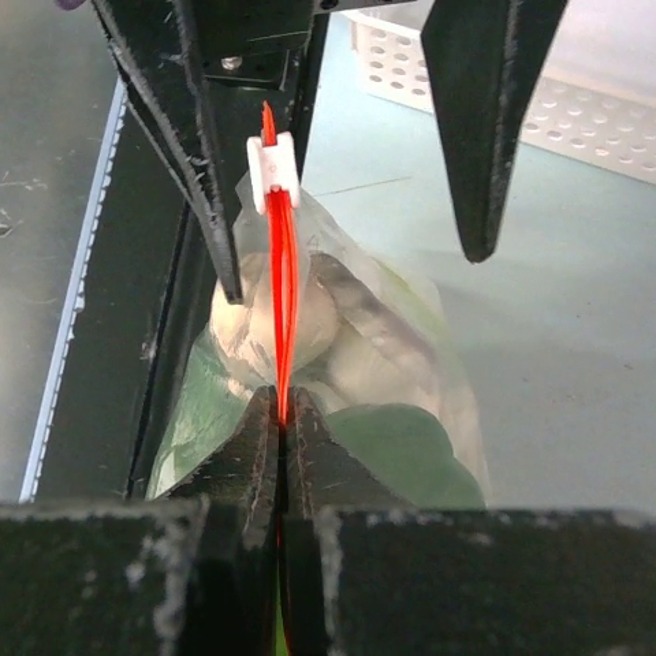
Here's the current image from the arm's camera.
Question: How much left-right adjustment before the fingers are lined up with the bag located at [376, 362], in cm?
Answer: 2.9 centimeters right.

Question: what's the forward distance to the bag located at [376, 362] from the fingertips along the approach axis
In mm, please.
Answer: About 30 millimeters.

